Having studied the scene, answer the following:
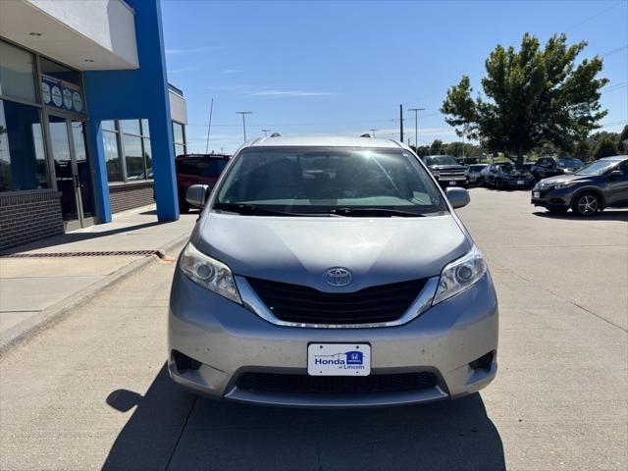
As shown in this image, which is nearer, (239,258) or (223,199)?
(239,258)

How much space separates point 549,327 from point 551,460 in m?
2.21

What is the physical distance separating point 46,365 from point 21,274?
307 centimetres

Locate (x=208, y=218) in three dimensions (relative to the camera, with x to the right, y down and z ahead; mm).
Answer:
(-683, -111, 3154)

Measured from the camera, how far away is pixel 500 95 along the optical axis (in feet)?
101

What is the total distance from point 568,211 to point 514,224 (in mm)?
4601

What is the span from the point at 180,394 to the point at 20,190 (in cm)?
749

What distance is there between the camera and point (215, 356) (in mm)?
2436

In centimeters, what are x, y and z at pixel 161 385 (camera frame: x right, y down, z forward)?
(-105, 103, 336)

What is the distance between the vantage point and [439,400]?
8.11 ft

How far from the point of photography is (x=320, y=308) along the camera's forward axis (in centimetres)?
243

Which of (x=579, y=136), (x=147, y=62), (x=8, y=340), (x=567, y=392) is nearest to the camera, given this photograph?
(x=567, y=392)

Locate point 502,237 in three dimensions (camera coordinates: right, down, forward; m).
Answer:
(3.79, 0.05, 9.76)

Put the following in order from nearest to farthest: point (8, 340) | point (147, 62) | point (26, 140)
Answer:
point (8, 340), point (26, 140), point (147, 62)

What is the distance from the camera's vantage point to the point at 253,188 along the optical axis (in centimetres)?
366

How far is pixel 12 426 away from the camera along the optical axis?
2900 millimetres

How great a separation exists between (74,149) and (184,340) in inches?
397

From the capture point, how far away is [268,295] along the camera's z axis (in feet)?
8.09

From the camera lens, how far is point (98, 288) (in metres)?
5.48

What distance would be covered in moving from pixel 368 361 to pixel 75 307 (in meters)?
3.71

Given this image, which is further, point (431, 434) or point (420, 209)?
point (420, 209)

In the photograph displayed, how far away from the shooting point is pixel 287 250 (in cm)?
262

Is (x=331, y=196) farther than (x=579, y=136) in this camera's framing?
No
